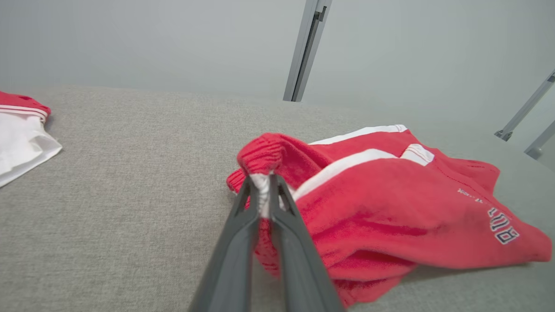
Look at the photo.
Input: Is the surface at (344,16) at a shallower depth than the surface at (139,254)? True or false?
Output: False.
Input: Does the surface at (253,21) lie farther from the camera than the surface at (211,105)? True or false?
Output: True.
Input: How far would I have to move to get from the surface at (412,91) to the surface at (211,105) in a straight line in cm?
Output: Around 71.5 centimeters.
Input: Along the viewing direction, how far away is the surface at (507,266) in cm?
Output: Around 20.6 centimeters.
Input: Which of these is closer to the viewer: the surface at (412,91) or the surface at (361,32)?
Output: The surface at (361,32).
